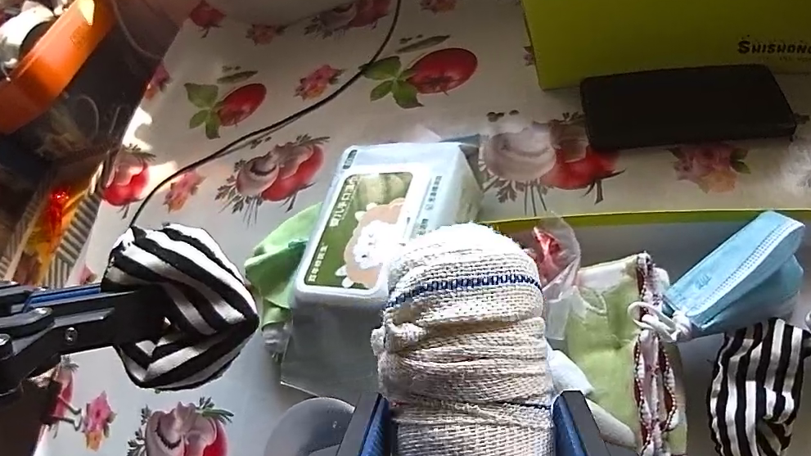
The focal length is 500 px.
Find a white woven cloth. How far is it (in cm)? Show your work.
Location: (461, 338)
Endpoints: (389, 400), (551, 382)
Size in the image = √((551 - 389)² + (400 - 382)²) = 163 px
Real size ≈ 3.7 cm
Depth = focal length × real size / size in the image = 500 × 3.7 / 163 = 11.3 cm
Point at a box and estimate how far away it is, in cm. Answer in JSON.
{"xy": [647, 24], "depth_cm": 32.1}
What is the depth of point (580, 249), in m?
0.268
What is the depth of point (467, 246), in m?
0.115
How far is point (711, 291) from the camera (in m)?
0.229
